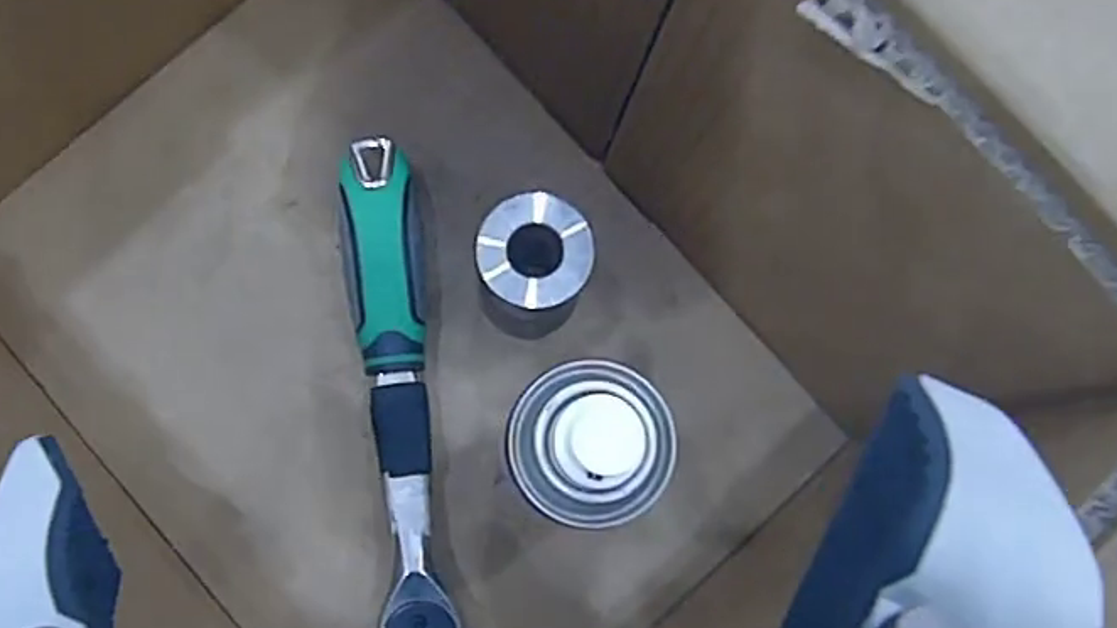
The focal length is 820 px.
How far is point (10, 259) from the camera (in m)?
0.314
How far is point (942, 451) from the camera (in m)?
0.084
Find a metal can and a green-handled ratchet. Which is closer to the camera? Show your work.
Metal can: at (591, 439), depth ≈ 19.8 cm
Green-handled ratchet: at (382, 216), depth ≈ 28.8 cm
Comparison: 19.8 < 28.8
Closer to the camera: metal can
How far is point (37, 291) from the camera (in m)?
0.312
